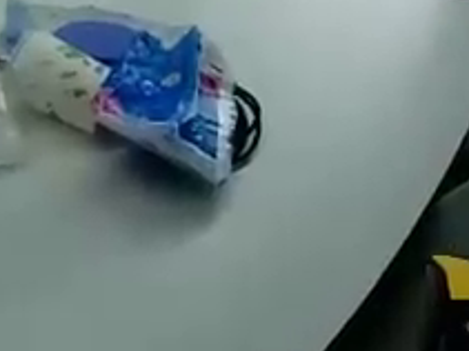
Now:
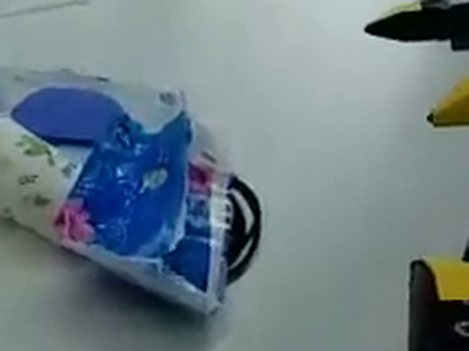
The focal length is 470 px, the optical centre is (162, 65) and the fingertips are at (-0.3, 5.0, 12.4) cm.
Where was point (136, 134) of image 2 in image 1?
[155, 47]
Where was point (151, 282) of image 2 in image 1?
[168, 148]
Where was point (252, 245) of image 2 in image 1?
[255, 137]
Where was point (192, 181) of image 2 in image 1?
[202, 84]
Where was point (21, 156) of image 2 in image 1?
[61, 58]
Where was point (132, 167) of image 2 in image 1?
[152, 70]
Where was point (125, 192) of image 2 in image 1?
[147, 87]
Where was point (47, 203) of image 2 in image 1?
[84, 93]
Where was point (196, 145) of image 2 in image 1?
[206, 57]
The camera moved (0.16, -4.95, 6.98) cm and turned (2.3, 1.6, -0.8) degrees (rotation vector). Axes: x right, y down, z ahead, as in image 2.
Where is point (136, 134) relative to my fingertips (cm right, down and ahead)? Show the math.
Same point in image 1: (155, 47)
Lens distortion: small
With the camera's turn undone = (155, 47) rotated by (-2.3, -1.6, 0.8) degrees = (142, 66)
Parallax in y = 66 - 134 = -68 px
Pixels from centre = 66 - 65 = 1 px
Depth = (focal length * move down - pixels from centre * move ahead) / parallax = (470 * (-4.95) - 1 * 6.98) / (-68) = (-2326.5 - 6.98) / (-68) = -2333.48 / (-68) = 34.3 cm
Right of the camera = (x - centre x) * depth / focal length = (136 - 162) * 34.3 / 470 = -1.9 cm
Down from the camera = (y - centre y) * depth / focal length = (134 - 65) * 34.3 / 470 = 5.0 cm
Offset = (right, down, depth) - fingertips = (-1.9, 5.0, 34.3) - (-0.3, 5.0, 12.4) = (-1.6, 0.0, 21.9) cm
Would the fingertips close on that exact spot? no
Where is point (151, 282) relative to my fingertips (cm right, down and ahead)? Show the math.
Same point in image 1: (168, 148)
Lens distortion: too large to triangulate
Depth ≈ 23.7 cm
Right of the camera ≈ -0.6 cm
Down from the camera ≈ 11.8 cm
Offset = (right, down, depth) - fingertips = (-0.6, 11.8, 23.7) - (-0.3, 5.0, 12.4) = (-0.3, 6.8, 11.3) cm
Would the fingertips close on that exact spot? no
